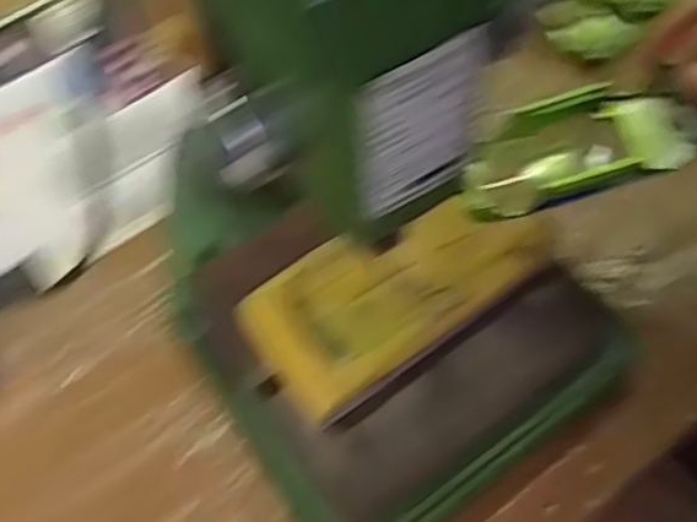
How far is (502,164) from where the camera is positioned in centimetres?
39.4

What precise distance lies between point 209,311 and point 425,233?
133 millimetres

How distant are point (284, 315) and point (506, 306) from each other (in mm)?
121

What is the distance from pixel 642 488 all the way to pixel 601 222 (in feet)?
0.689

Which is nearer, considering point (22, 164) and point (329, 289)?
point (329, 289)

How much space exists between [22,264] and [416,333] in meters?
0.288

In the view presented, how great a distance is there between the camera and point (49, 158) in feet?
1.728

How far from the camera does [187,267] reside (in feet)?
1.514

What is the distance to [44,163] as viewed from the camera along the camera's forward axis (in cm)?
52.5

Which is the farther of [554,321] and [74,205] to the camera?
[74,205]

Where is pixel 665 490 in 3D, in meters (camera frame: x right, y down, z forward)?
(0.239, 0.173, 0.535)

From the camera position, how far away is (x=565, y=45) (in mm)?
568

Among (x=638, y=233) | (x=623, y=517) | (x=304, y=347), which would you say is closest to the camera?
(x=304, y=347)

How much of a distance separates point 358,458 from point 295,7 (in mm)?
276

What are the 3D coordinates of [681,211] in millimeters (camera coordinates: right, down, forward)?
(222, -33, 472)

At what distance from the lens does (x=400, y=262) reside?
1.289 feet

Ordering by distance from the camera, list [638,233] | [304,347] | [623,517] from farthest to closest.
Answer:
1. [623,517]
2. [638,233]
3. [304,347]

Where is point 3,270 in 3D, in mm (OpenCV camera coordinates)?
(-236, 6, 488)

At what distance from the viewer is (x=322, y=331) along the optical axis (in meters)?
0.376

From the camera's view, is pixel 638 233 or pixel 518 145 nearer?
pixel 518 145

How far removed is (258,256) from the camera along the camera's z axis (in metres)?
0.416

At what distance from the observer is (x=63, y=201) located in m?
0.509

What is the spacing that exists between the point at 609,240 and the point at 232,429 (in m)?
0.280
